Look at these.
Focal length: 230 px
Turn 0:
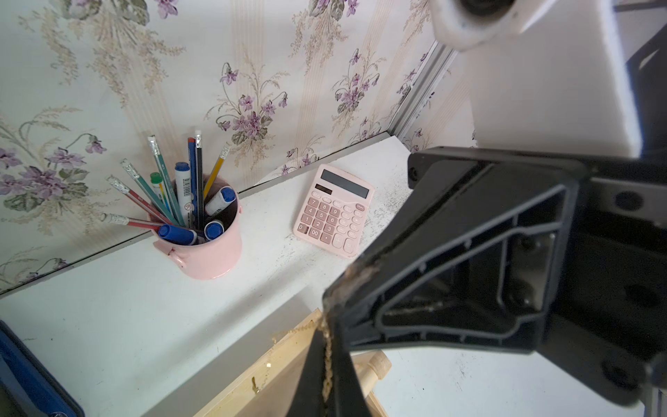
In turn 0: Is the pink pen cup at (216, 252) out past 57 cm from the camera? No
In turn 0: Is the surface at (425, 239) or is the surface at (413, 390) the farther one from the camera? The surface at (413, 390)
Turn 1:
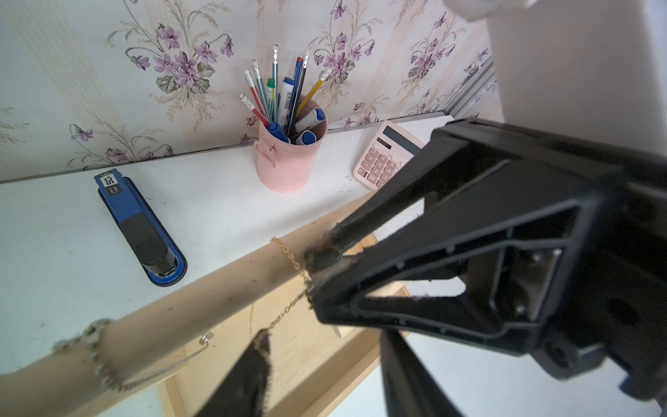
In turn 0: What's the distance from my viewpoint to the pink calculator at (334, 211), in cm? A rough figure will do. 43 cm
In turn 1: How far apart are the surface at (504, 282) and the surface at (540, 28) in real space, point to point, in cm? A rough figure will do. 7 cm
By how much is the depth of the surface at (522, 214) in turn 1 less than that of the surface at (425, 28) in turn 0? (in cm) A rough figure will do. 39 cm
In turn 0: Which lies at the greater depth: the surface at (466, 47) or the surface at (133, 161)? The surface at (133, 161)
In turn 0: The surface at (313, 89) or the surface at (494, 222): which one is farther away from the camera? The surface at (313, 89)
